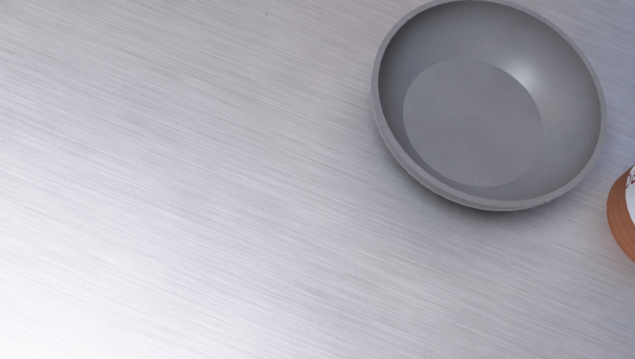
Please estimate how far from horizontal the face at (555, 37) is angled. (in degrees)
82

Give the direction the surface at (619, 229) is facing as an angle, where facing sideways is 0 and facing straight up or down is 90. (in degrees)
0

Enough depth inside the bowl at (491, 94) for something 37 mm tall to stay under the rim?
no

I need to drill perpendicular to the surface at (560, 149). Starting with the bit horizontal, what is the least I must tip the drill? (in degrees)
49

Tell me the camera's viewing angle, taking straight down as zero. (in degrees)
25

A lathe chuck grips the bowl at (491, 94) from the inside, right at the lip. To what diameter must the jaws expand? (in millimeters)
84

